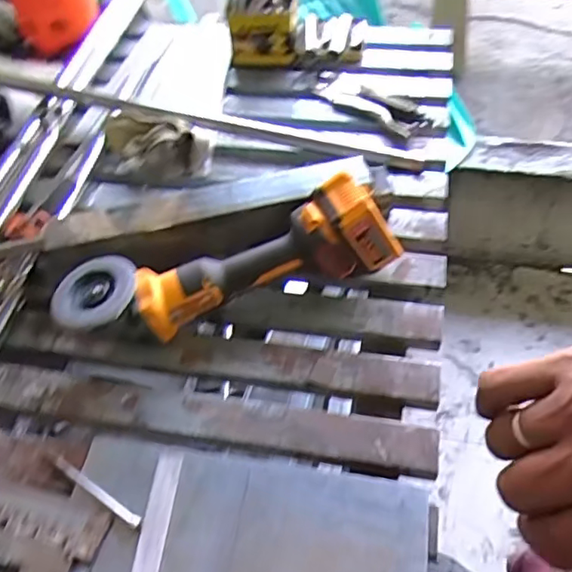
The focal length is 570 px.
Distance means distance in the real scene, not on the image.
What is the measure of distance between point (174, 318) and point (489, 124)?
1.411 m

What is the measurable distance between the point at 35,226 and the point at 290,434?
41.5 centimetres

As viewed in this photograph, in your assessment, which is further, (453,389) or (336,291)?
(453,389)

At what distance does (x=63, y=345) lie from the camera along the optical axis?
0.670 metres

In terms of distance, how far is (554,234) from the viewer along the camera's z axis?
162.1 cm

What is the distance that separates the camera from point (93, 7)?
1030 millimetres

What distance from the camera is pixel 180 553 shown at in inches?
20.50

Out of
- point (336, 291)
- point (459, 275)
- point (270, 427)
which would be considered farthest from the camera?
point (459, 275)

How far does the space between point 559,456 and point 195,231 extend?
53.2 cm

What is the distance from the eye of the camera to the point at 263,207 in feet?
2.256

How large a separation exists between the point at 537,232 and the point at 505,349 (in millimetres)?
350

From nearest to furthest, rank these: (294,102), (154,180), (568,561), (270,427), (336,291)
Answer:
(568,561) → (270,427) → (336,291) → (154,180) → (294,102)

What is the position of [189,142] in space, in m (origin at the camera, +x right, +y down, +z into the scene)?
(-0.138, -0.206, 0.816)

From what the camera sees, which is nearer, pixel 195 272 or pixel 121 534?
pixel 121 534

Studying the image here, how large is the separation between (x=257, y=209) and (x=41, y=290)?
0.997 feet

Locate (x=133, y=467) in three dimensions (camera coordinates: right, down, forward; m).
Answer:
(-0.153, 0.182, 0.573)

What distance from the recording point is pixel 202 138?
0.867 metres

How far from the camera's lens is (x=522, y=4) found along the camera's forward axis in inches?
75.30

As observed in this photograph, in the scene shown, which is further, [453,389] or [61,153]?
[453,389]

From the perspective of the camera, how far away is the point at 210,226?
704 millimetres

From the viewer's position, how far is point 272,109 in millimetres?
920

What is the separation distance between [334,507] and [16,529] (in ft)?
0.988

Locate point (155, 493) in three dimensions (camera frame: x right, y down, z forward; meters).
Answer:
(-0.127, 0.201, 0.555)
